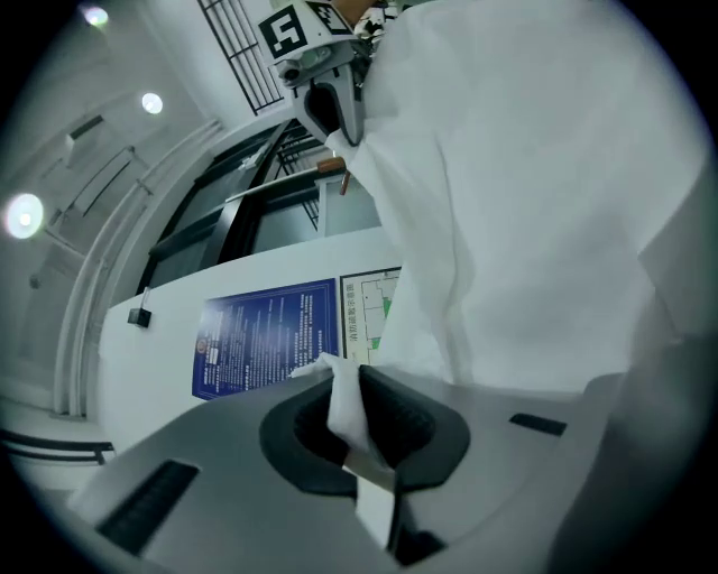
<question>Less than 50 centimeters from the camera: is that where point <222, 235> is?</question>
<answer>no</answer>
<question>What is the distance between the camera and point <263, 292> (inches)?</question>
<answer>16.4 inches</answer>
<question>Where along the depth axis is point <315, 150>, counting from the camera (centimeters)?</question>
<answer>153.2 centimeters</answer>
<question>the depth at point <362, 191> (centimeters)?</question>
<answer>109.4 centimeters</answer>
